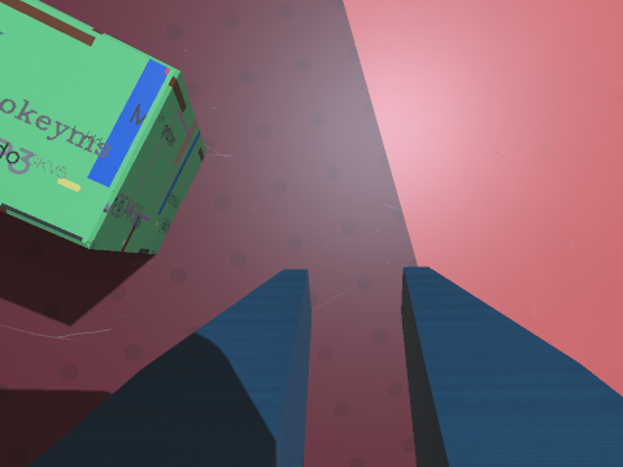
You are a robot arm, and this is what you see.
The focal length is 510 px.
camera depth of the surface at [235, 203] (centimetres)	19.2
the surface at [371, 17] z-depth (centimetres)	20.4
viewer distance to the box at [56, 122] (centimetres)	10.5
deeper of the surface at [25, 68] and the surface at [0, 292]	surface at [0, 292]
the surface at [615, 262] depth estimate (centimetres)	21.4
